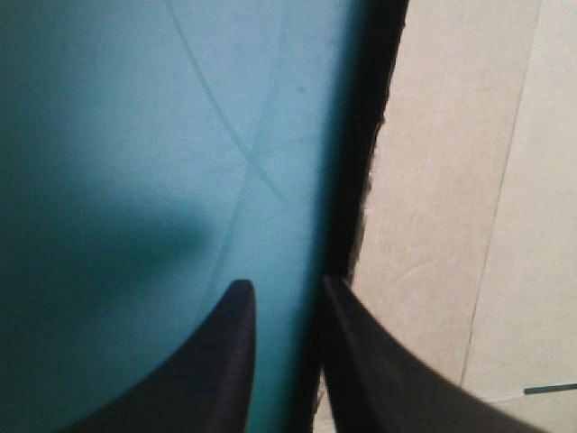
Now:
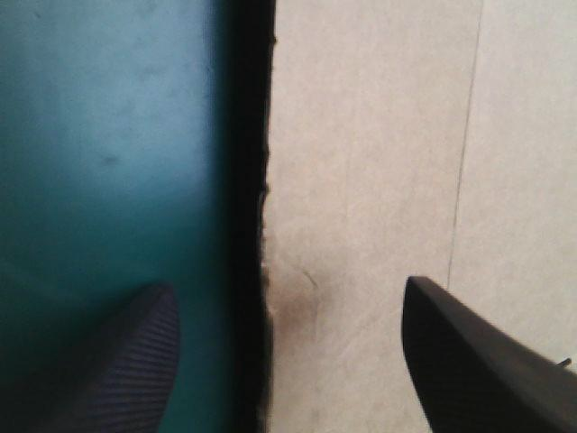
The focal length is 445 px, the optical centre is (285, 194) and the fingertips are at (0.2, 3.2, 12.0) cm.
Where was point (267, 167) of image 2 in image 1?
[385, 105]
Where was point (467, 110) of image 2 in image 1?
[513, 125]
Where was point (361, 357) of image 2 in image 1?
[416, 288]
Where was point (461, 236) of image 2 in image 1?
[498, 227]
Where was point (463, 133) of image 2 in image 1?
[508, 143]
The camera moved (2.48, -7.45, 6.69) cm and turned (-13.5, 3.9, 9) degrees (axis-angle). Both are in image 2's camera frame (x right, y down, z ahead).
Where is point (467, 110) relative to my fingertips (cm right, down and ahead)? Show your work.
In image 1: (513, 125)
Lens distortion: small
Without the rotation = (513, 125) rotated by (13.5, -3.9, -9) degrees = (469, -19)
Shift in y = -19 - 110 = -129 px
Pixels from centre = -19 - 194 = -213 px
Depth = (focal length · move down - pixels from centre · move ahead) / shift = (445 · (-7.45) - (-213) · 6.69) / (-129) = (-3315.25 - (-1424.97)) / (-129) = -1890.28 / (-129) = 14.7 cm
Right of the camera = (x - centre x) · depth / focal length = (467 - 285) · 14.7 / 445 = 6.0 cm
Down from the camera = (y - centre y) · depth / focal length = (110 - 194) · 14.7 / 445 = -2.8 cm
Offset = (right, down, depth) - fingertips = (6.0, -2.8, 14.7) - (0.2, 3.2, 12.0) = (5.8, -6.0, 2.7) cm
Between the fingers? no
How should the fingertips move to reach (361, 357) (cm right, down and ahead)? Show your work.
In image 1: (416, 288)
Lens distortion: small
Without the rotation = (416, 288) rotated by (13.5, -3.9, -9) degrees = (386, 163)
Shift in y = 163 - 357 = -194 px
Pixels from centre = 163 - 194 = -31 px
Depth = (focal length · move down - pixels from centre · move ahead) / shift = (445 · (-7.45) - (-31) · 6.69) / (-194) = (-3315.25 - (-207.39)) / (-194) = -3107.86 / (-194) = 16.0 cm
Right of the camera = (x - centre x) · depth / focal length = (361 - 285) · 16.0 / 445 = 2.7 cm
Down from the camera = (y - centre y) · depth / focal length = (357 - 194) · 16.0 / 445 = 5.9 cm
Offset = (right, down, depth) - fingertips = (2.7, 5.9, 16.0) - (0.2, 3.2, 12.0) = (2.5, 2.7, 4.0) cm
Between the fingers? no
